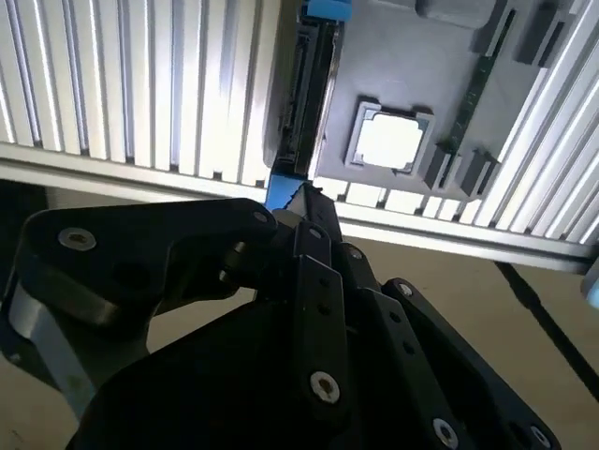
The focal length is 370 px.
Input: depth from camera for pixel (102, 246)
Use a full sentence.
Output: From the look of it, pixel (102, 246) is 7.5 centimetres from the camera.
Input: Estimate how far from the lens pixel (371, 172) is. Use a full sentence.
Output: The camera sees pixel (371, 172) at a depth of 32.8 centimetres.
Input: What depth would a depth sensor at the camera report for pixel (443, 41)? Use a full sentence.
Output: The image puts pixel (443, 41) at a depth of 27.3 centimetres.
